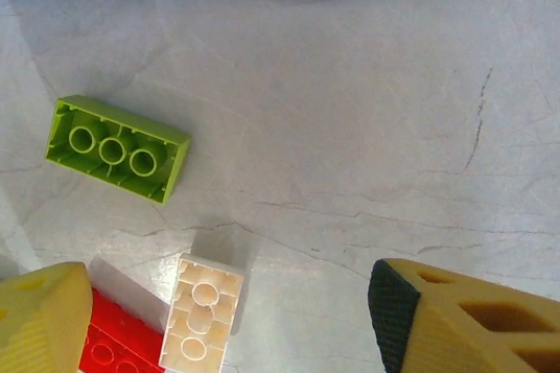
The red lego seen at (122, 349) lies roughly 16 centimeters from the fingertips.
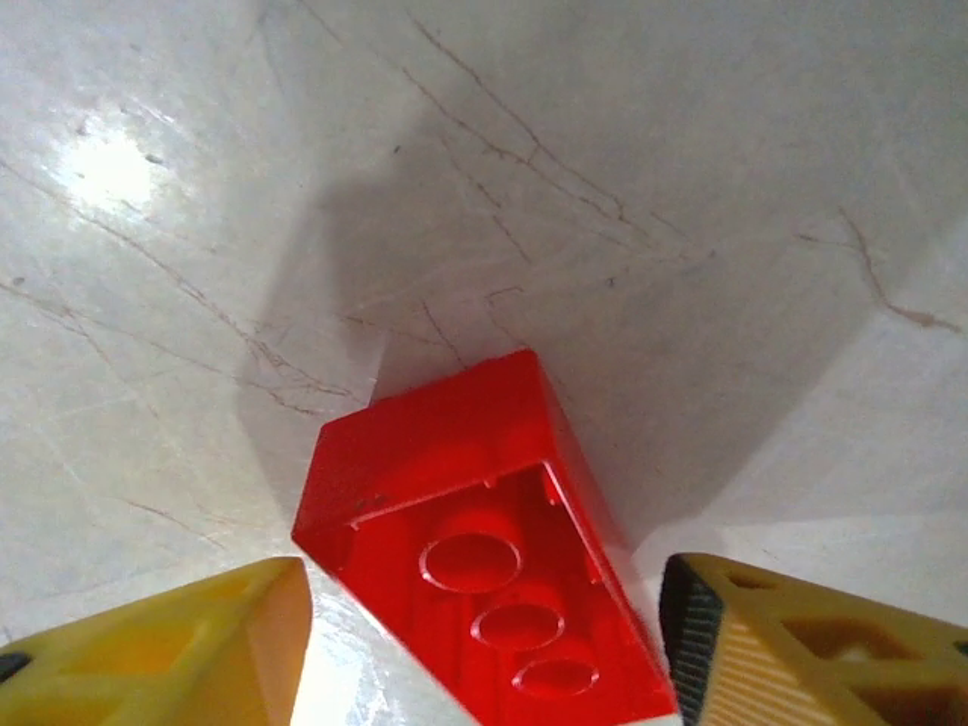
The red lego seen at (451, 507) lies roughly 3 centimeters from the fingertips.
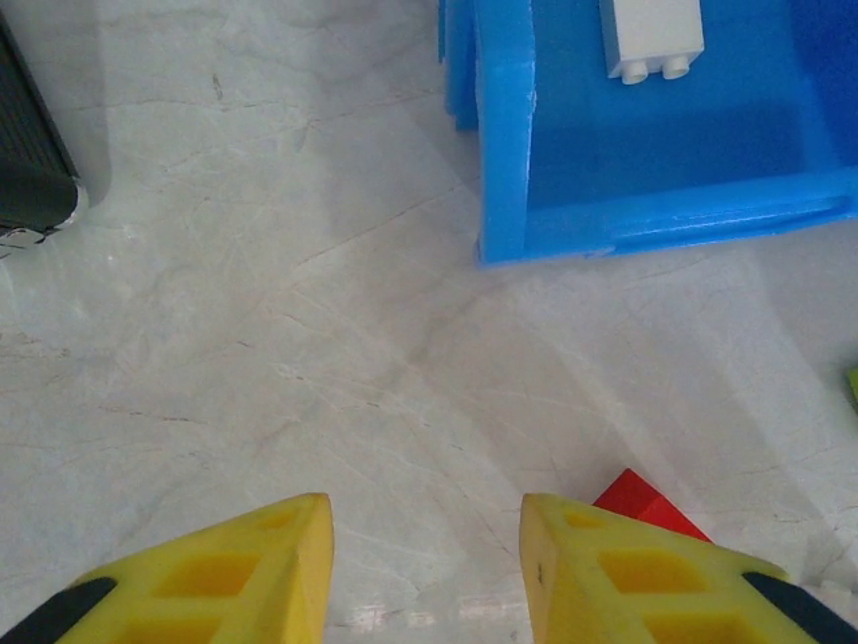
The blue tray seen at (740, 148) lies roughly 20 centimeters from the fingertips.
